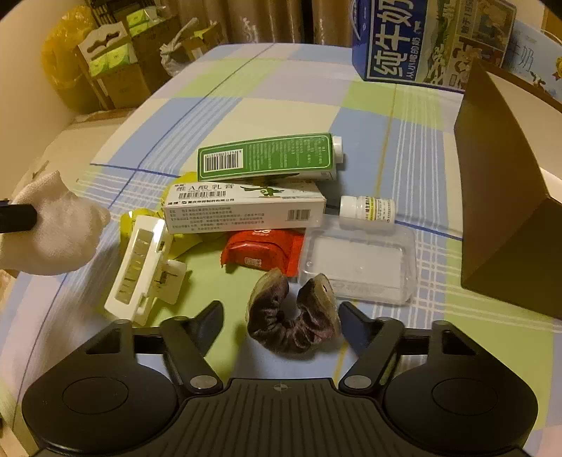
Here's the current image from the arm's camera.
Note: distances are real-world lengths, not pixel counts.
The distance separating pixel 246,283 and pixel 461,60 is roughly 19.3in.
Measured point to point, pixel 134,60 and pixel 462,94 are 43.9in apart.
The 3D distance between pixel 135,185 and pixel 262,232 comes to 7.5in.
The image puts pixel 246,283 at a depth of 8.2in.
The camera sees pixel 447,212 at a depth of 8.8in.
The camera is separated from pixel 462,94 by 13.6in.
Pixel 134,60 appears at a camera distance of 29.5in.
